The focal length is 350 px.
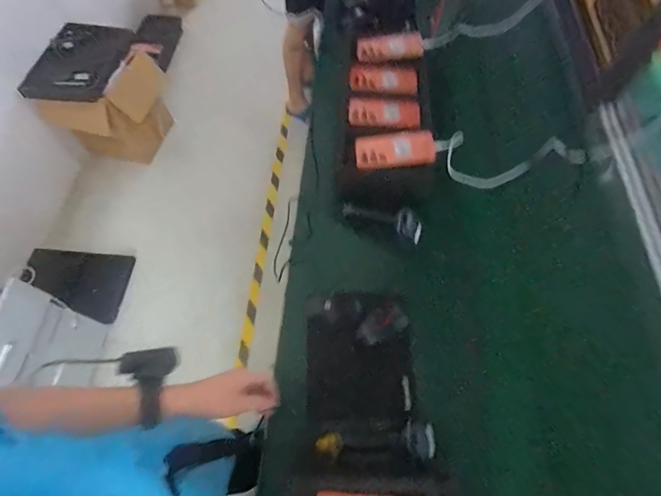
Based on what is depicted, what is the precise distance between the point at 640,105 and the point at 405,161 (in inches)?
29.11

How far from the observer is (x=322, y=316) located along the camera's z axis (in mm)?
716

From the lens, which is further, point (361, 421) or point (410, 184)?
point (410, 184)

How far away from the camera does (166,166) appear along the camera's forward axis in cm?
179.3

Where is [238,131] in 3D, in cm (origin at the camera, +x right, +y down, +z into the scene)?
(-49.0, -62.0, 186.7)

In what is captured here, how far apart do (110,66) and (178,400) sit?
4.520 feet

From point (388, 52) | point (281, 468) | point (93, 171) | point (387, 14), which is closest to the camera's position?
point (281, 468)

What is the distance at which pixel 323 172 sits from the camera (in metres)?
0.793

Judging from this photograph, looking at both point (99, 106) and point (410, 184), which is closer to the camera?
point (410, 184)

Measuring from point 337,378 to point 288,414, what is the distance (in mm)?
107

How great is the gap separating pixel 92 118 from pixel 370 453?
1568 millimetres

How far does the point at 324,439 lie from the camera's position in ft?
1.949

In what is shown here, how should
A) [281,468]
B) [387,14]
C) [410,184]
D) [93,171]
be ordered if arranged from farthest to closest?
[93,171] > [387,14] > [410,184] > [281,468]

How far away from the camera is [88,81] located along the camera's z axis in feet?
4.338

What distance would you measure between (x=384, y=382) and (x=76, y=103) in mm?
1492

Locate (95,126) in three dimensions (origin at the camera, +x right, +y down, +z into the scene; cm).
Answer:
(-96.6, -50.0, 144.4)

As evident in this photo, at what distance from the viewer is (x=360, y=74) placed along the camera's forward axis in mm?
873

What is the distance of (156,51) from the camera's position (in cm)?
182.9

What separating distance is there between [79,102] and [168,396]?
1364 mm

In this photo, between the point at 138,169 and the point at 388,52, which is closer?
the point at 388,52

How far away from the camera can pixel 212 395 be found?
0.471 metres

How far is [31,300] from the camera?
91.4 centimetres

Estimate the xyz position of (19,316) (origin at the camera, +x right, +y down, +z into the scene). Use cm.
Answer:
(-79.4, 17.5, 89.8)
